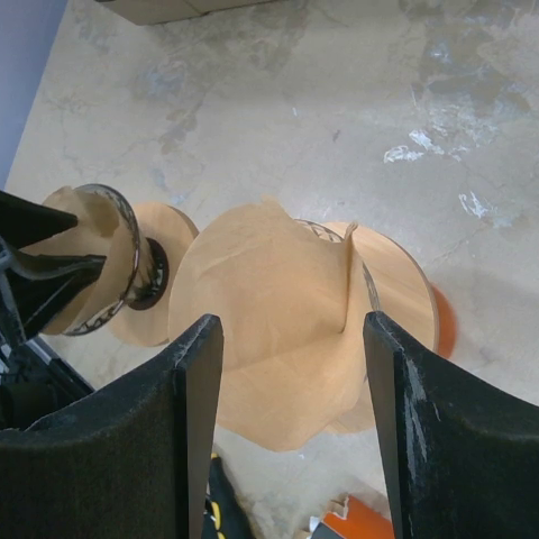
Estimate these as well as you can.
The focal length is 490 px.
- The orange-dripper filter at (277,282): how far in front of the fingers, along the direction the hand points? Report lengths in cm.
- The orange-dripper filter at (277,282): 6.2 cm.
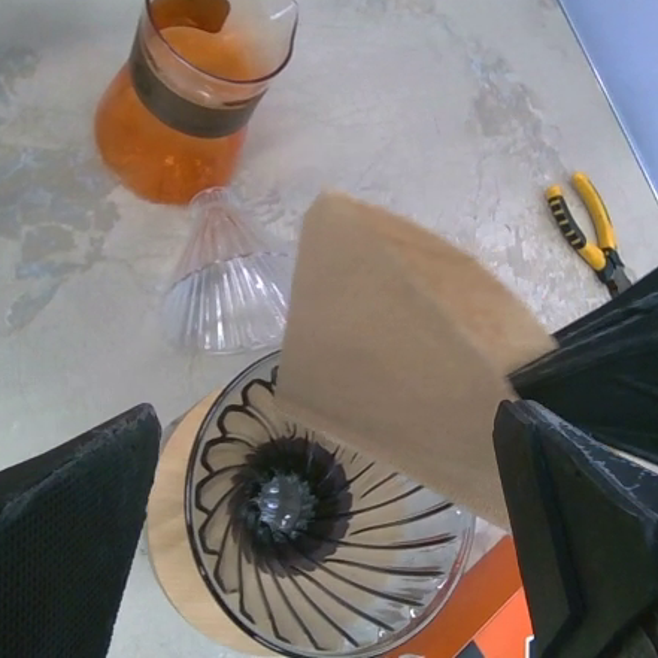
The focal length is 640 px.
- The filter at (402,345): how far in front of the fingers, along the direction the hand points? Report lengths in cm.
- The filter at (402,345): 3.5 cm.
